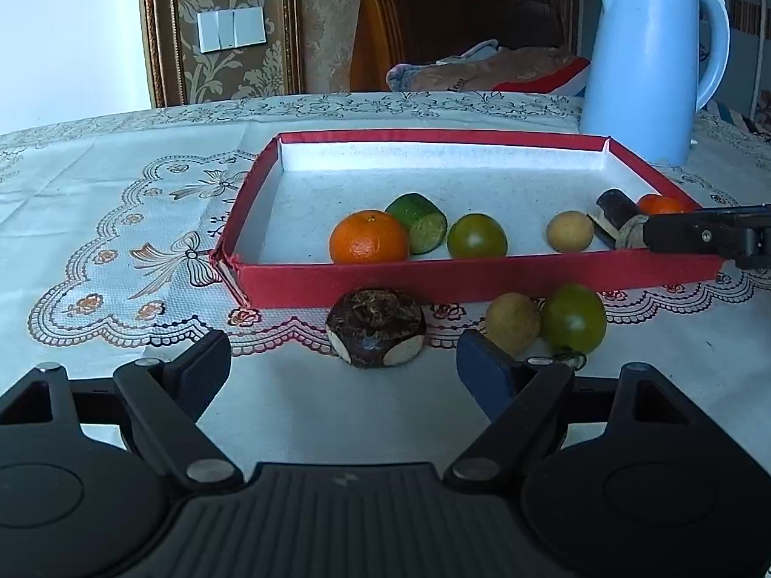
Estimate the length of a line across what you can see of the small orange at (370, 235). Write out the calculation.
Actual span ≈ 4.2 cm
Opposite edges: (329, 238), (408, 234)
Span in the image = √((408 − 329)² + (238 − 234)²) = 79 px
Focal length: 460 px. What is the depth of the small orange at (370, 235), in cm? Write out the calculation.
Depth = focal length × actual span / span in the image = 460 × 4.2 / 79 = 24.5 cm
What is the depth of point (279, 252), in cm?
27.9
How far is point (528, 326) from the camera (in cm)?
18.5
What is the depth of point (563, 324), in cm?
18.4
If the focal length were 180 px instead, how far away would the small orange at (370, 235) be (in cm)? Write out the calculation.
Depth = focal length × actual span / span in the image = 180 × 4.2 / 79 = 9.6 cm
